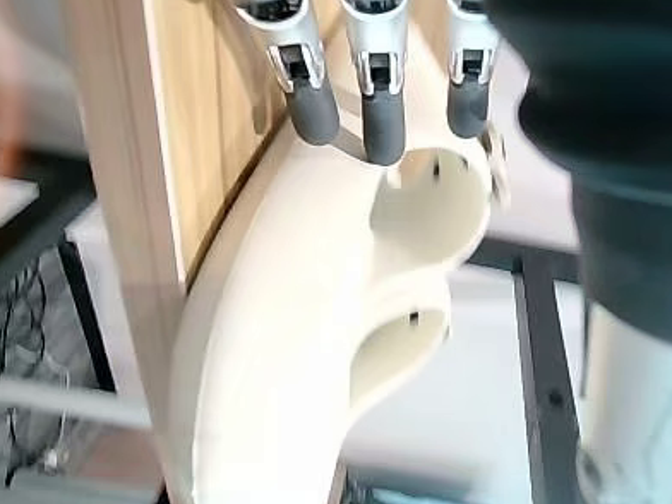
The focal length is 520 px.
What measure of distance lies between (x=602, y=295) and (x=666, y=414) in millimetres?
17

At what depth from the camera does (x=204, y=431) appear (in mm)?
121

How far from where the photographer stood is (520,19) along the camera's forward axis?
52mm

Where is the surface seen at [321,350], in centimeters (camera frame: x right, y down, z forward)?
(-0.3, 2.5, 13.6)

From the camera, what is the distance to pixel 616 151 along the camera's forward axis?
5.0cm

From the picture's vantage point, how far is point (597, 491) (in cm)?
7.7

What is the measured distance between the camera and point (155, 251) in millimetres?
115

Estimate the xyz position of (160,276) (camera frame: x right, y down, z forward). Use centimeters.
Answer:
(-3.8, 0.5, 11.9)

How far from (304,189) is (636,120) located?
0.098 m

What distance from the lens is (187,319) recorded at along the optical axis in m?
0.122

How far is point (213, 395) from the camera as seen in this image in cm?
11.9

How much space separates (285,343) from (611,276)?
86mm

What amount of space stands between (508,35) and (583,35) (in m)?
0.012

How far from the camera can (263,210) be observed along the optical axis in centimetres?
13.0

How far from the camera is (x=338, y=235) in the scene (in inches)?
5.61

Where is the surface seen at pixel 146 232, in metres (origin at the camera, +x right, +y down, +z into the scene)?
(-0.038, -0.004, 0.112)
